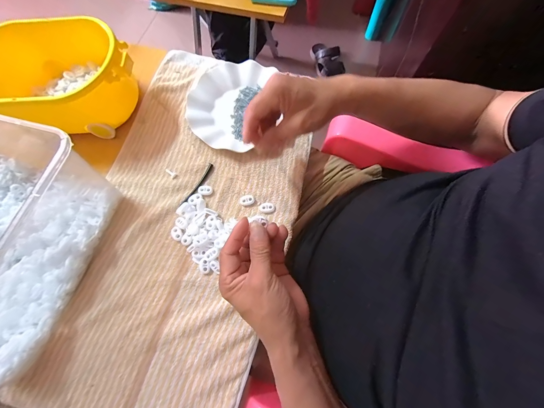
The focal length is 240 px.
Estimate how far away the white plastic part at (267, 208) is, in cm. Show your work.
Edges: (258, 208), (275, 208)
Physical size ≈ 2.7 cm
Size in the image = 275 - 258 = 17 px
Depth = focal length × physical size / size in the image = 240 × 2.7 / 17 = 38.1 cm
